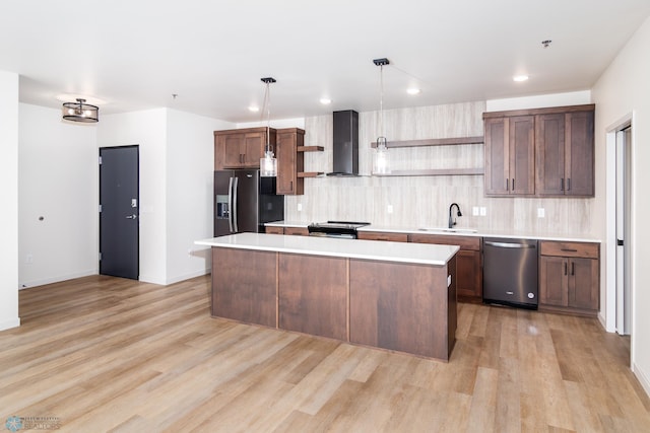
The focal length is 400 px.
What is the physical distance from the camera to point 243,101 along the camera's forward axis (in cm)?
530

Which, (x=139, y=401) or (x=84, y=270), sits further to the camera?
(x=84, y=270)

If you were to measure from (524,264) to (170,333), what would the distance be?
3833mm

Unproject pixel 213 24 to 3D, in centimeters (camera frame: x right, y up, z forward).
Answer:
(-81, 140, 291)

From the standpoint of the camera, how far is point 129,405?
2512 millimetres

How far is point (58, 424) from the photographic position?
2.30 meters

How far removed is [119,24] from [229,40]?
0.78 m

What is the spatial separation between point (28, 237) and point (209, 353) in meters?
3.97

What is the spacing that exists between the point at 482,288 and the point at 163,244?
172 inches

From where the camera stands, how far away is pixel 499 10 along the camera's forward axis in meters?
2.68

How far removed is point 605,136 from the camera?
153 inches

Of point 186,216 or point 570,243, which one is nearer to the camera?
point 570,243

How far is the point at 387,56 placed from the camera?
11.7 feet

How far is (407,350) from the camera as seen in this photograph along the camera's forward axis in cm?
328

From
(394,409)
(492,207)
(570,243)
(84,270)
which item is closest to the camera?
(394,409)

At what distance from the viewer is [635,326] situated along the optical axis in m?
2.98

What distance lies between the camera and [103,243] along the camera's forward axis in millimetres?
6414

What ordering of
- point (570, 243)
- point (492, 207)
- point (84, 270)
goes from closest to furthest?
1. point (570, 243)
2. point (492, 207)
3. point (84, 270)

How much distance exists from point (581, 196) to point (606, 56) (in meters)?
1.61

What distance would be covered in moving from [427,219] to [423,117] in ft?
4.70

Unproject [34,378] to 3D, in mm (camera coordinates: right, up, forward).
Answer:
(-2093, -1169, 2873)

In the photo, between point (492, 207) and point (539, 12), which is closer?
point (539, 12)

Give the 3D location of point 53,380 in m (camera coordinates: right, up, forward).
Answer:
(-1.93, -1.17, 2.84)
